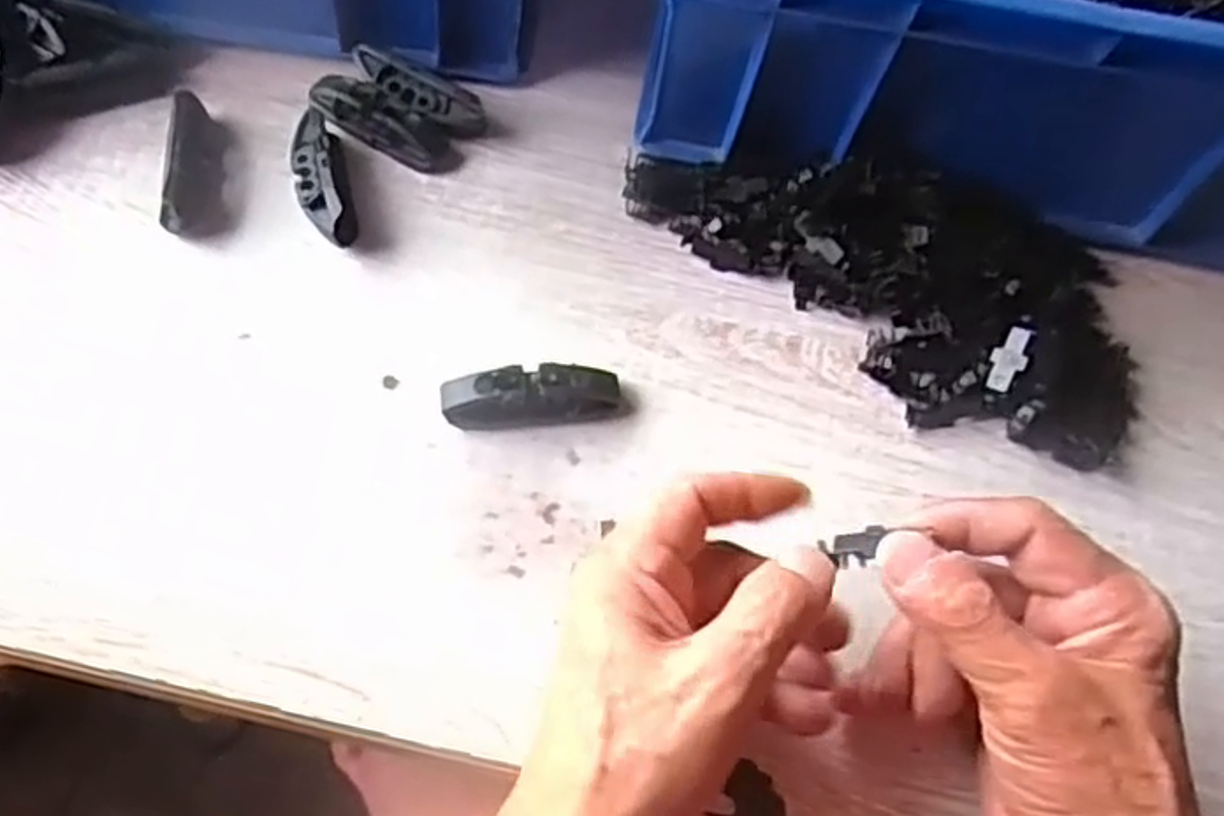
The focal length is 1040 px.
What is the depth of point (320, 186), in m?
0.457
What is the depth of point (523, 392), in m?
0.415
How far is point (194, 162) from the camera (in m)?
0.450
